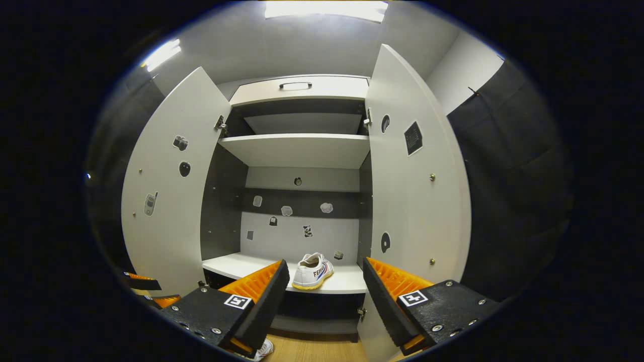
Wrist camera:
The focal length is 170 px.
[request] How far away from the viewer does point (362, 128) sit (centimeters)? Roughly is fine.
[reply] 53cm from the camera.
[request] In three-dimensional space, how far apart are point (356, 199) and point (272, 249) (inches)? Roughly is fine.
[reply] approx 17in
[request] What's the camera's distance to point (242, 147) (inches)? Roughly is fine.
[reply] Approximately 19in.
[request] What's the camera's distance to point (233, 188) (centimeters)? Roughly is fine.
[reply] I'd say 56cm.
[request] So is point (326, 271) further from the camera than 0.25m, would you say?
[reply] Yes
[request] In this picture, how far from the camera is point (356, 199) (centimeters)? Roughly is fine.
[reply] 64cm from the camera.
